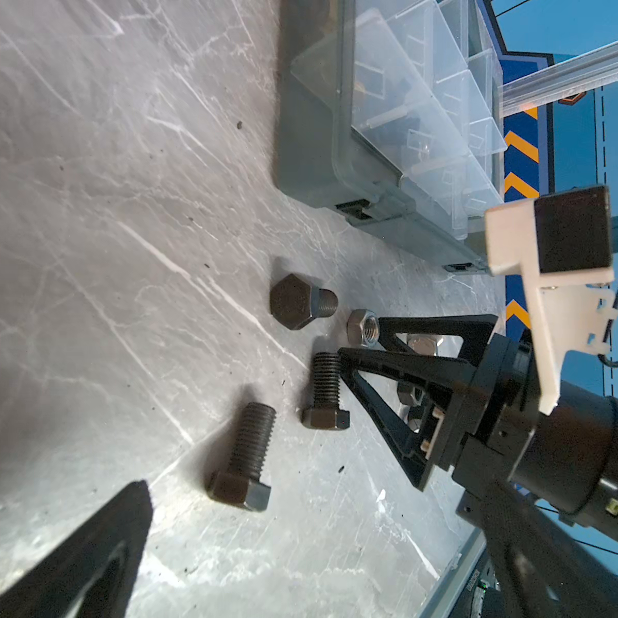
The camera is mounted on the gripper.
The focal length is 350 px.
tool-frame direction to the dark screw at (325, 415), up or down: down
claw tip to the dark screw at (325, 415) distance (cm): 9.5
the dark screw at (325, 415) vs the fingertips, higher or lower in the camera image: higher
